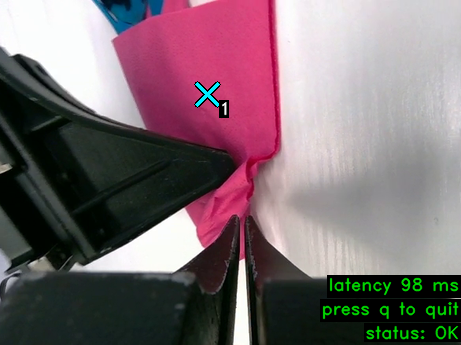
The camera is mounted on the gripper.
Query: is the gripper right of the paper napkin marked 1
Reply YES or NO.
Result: YES
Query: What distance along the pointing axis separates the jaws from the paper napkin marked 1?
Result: 2.7 in or so.
